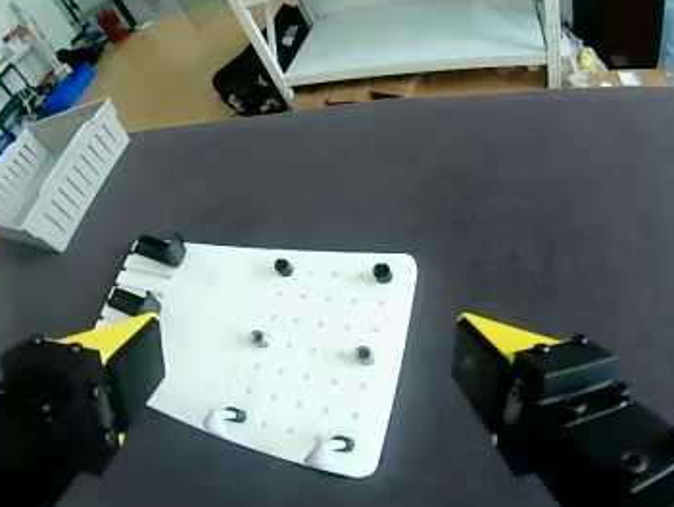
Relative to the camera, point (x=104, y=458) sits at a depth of 69mm.
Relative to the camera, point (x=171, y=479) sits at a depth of 263mm.
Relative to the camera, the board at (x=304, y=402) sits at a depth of 262mm.
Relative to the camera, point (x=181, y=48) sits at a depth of 2676mm.
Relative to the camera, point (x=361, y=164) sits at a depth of 363mm.
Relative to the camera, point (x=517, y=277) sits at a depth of 261mm.
